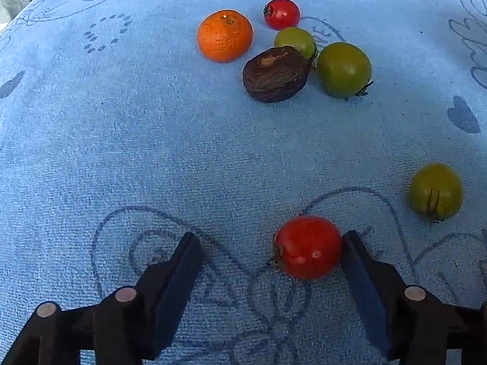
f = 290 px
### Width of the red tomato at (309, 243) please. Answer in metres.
Approximately 0.027 m.

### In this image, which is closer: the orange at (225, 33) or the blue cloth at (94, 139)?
The blue cloth.

